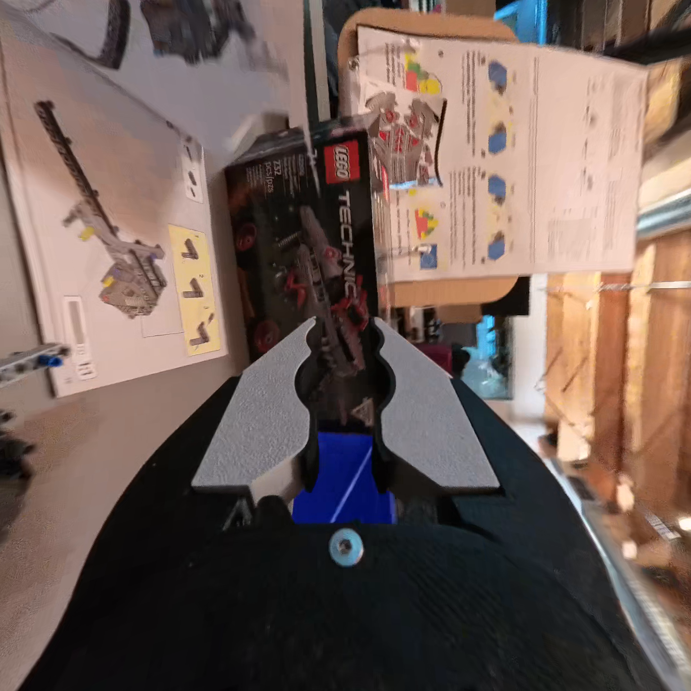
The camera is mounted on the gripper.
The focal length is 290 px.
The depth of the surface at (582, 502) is 4.23 m.
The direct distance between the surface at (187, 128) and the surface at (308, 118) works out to 0.29 m.
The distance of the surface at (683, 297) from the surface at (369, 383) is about 4.74 m.
